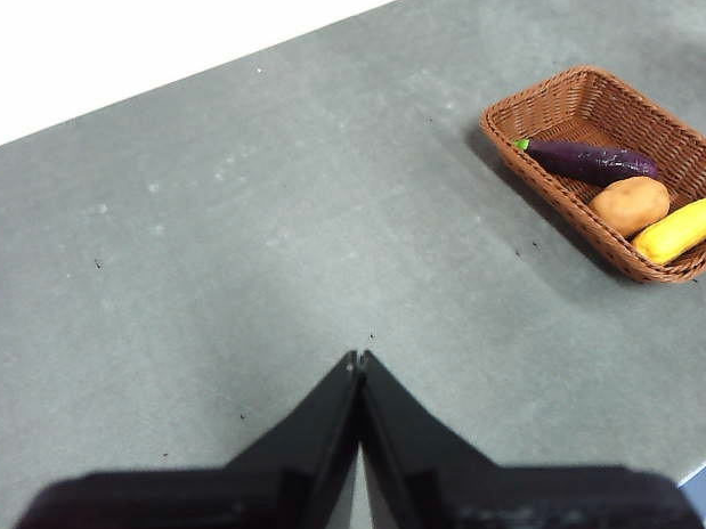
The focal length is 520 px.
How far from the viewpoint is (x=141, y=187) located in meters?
0.66

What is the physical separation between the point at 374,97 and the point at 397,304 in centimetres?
34.2

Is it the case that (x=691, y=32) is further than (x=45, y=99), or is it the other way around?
(x=691, y=32)

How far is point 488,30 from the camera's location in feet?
2.68

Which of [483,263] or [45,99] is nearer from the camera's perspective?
[483,263]

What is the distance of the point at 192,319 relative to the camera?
0.55m

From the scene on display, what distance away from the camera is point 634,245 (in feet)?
1.70

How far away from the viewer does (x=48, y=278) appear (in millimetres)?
587

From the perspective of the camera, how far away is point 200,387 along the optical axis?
50.4 centimetres

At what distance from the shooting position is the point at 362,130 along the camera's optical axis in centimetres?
70.1

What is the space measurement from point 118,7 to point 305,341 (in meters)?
0.50

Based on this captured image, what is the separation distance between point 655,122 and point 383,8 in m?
0.48

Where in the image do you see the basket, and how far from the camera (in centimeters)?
(565, 99), 66.7 centimeters

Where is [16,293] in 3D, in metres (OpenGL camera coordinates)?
(-0.370, -0.032, -0.577)

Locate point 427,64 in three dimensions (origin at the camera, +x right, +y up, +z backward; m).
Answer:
(0.111, 0.300, -0.776)

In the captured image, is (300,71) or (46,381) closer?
(46,381)

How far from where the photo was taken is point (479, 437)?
0.46m

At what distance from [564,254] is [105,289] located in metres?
0.51
